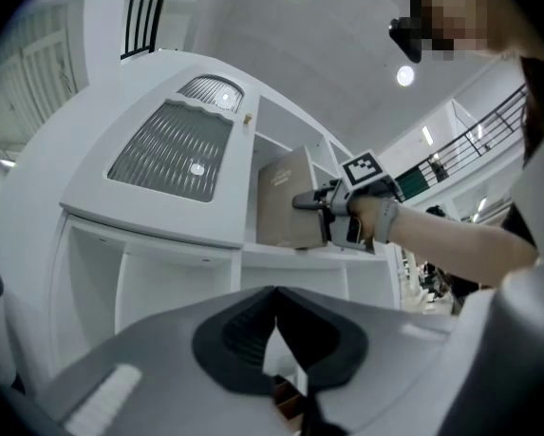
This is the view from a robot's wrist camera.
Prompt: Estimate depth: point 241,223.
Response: That's 0.236 m.

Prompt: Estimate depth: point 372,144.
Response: That's 3.991 m.

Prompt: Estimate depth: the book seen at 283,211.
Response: That's 0.349 m.

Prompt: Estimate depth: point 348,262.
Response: That's 0.473 m.

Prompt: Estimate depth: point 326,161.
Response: That's 0.646 m.

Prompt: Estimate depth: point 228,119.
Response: That's 0.315 m.

